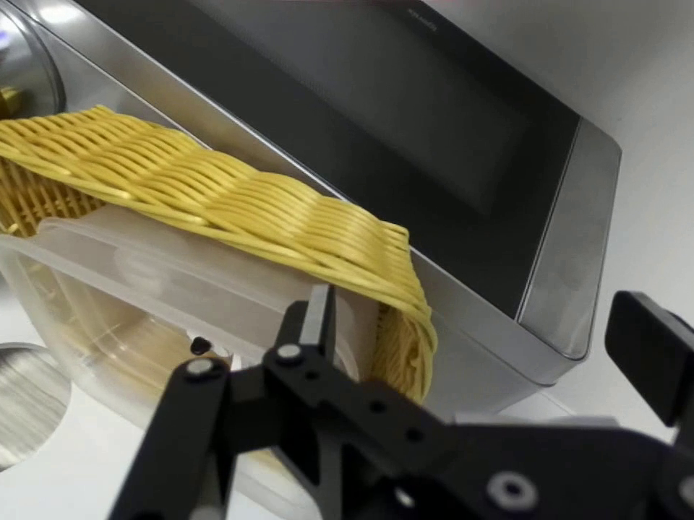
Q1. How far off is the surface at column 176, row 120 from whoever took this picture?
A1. 25.1 centimeters

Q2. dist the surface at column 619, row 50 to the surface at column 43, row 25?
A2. 38.6 centimeters

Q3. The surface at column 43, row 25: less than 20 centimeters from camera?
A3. no

